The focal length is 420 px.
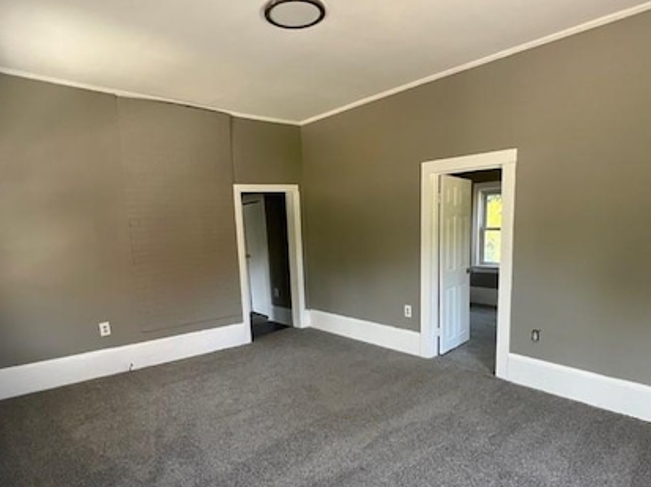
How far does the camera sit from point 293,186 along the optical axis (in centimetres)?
547

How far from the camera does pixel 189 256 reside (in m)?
4.61

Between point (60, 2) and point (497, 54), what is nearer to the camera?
point (60, 2)

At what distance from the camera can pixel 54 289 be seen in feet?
12.5

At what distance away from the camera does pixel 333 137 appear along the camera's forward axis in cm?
509

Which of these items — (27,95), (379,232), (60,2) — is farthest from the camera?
(379,232)

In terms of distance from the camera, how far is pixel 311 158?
17.7 feet

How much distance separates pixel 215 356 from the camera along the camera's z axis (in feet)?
14.7

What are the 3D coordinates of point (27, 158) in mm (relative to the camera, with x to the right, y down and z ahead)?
(-2479, -680, 3735)

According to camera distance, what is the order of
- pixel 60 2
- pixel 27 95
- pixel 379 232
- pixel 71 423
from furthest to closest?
pixel 379 232
pixel 27 95
pixel 71 423
pixel 60 2

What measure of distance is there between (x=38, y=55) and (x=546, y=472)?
4.39 m

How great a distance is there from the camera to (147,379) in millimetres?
3908

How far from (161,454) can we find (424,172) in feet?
10.5

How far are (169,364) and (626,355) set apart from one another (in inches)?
158

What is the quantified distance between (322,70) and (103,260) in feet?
8.68

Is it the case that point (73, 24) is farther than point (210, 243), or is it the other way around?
point (210, 243)

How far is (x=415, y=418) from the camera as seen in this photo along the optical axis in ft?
9.47

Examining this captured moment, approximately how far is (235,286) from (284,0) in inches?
122

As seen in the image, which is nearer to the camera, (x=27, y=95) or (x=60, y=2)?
(x=60, y=2)

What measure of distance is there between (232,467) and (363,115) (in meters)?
3.67

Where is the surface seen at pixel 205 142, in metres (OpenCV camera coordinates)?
(-1.27, -1.05, 4.74)

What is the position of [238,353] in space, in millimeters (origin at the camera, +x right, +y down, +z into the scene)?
(-946, 1235, 4571)

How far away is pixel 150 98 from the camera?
4.38 m
